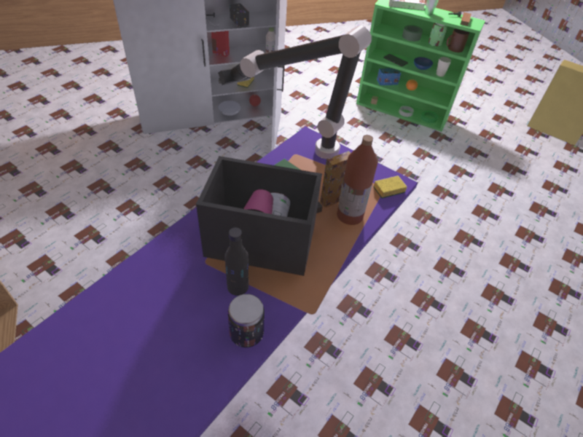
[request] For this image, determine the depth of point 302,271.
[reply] 126 cm.
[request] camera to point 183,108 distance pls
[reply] 263 cm.
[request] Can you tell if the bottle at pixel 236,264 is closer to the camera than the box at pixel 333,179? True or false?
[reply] True.
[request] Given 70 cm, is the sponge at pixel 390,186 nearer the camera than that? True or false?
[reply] False.
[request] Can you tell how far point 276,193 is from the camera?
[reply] 126 cm.
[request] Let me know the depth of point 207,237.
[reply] 123 cm.
